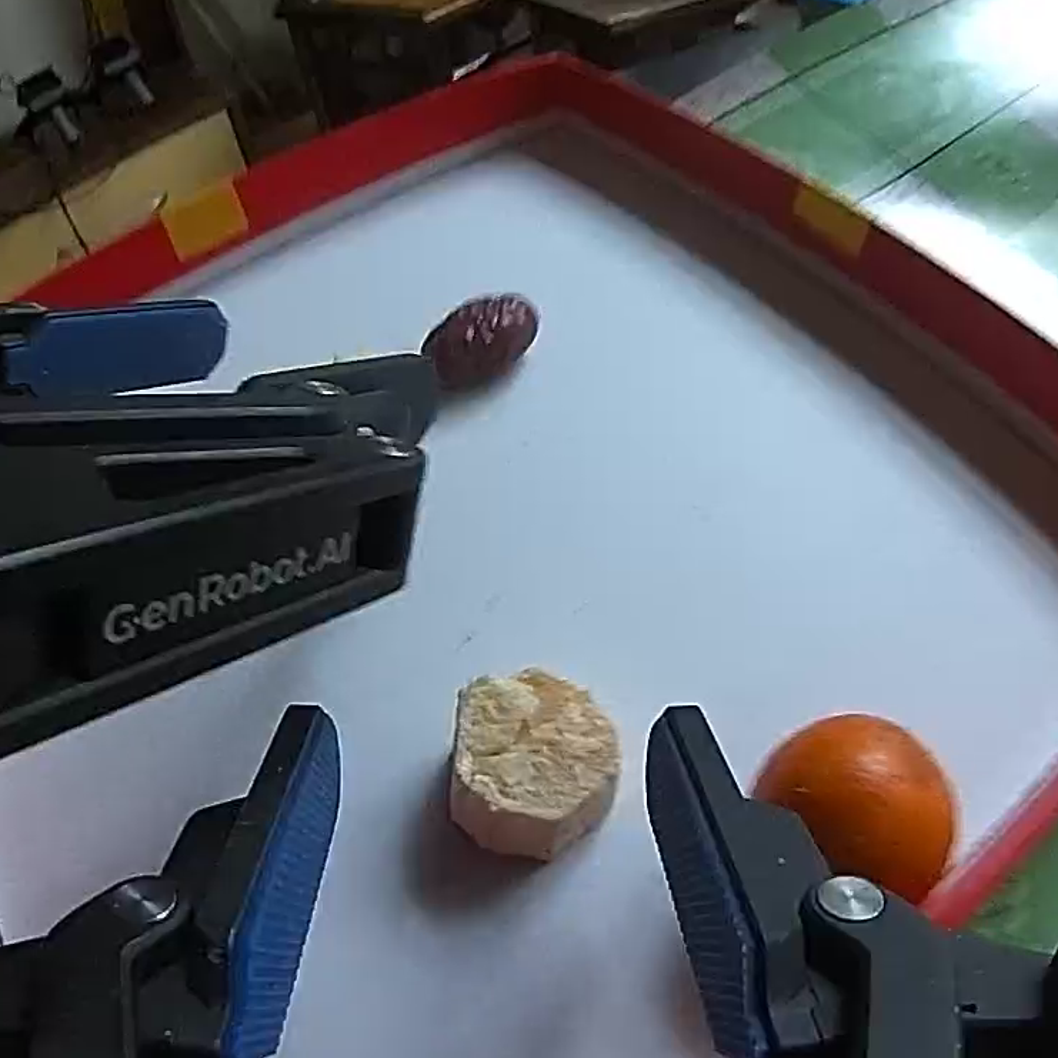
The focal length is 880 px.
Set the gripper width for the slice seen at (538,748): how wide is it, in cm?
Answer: 2.7 centimetres
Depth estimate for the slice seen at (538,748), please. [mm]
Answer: 138 millimetres
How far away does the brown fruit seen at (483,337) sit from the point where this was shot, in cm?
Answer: 20.6 centimetres
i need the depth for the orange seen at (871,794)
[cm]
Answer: 11.3 centimetres
